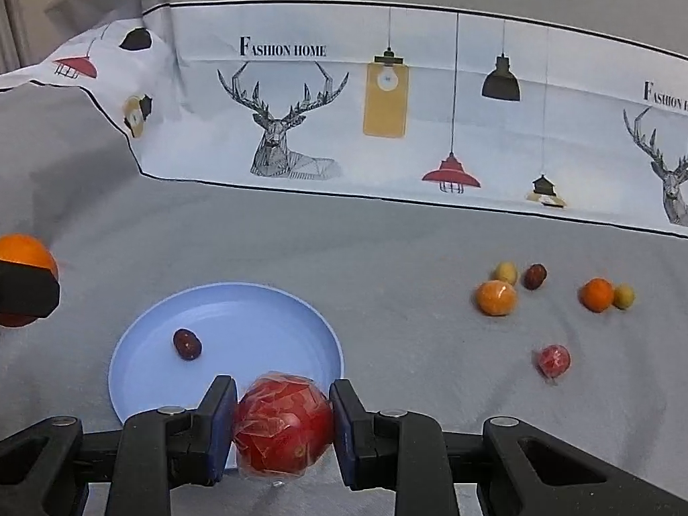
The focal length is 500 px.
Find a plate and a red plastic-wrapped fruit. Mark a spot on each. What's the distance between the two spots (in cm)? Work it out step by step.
Plate: pixel (252, 330), depth: about 46.9 cm
Red plastic-wrapped fruit: pixel (282, 433), depth: about 11.8 cm
Offset across the image: about 3.3 cm
Depth offset = 46.9 - 11.8 = 35.1 cm
Straight-line distance = sqrt(offset across the image^2 + depth offset^2) = sqrt(3.3^2 + 35.1^2) = 35.3 cm
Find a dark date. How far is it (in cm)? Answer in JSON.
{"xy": [185, 342], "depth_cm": 43.9}
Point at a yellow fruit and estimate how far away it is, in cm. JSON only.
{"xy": [506, 272], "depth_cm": 49.5}
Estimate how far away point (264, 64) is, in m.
0.702
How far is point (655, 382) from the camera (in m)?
0.384
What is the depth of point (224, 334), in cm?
46.7
